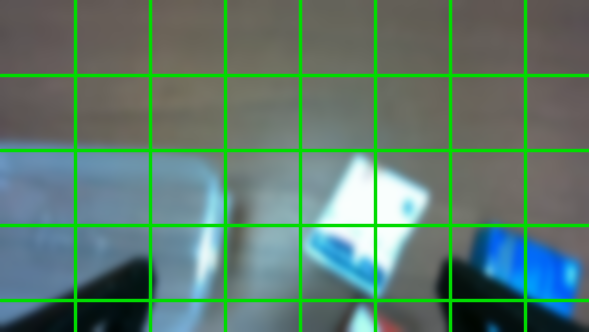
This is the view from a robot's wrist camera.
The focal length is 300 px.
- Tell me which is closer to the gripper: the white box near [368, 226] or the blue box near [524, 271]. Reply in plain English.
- The fingertips lie closer to one of the white box near [368, 226] and the blue box near [524, 271]: the white box.
